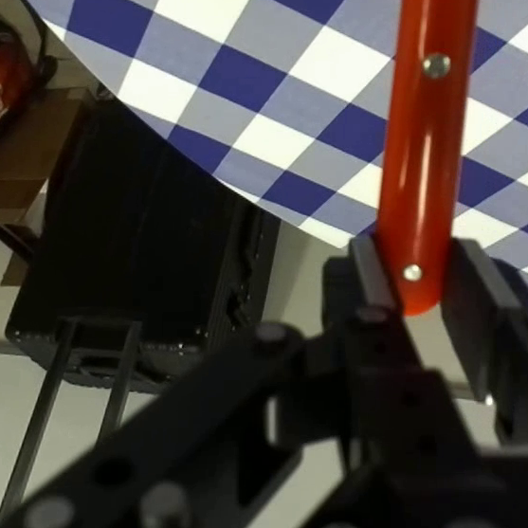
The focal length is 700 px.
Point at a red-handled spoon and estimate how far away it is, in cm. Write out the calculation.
Pixel: (429, 112)
Edge pixels: (393, 84), (467, 93)
Size in pixels = √((467 − 393)² + (93 − 84)²) = 75 px
Real size ≈ 1.6 cm
Distance from the camera = focal length × real size / size in pixels = 700 × 1.6 / 75 = 14.9 cm
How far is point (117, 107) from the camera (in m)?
1.374
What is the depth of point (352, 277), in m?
0.152
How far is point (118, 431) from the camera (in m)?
0.096
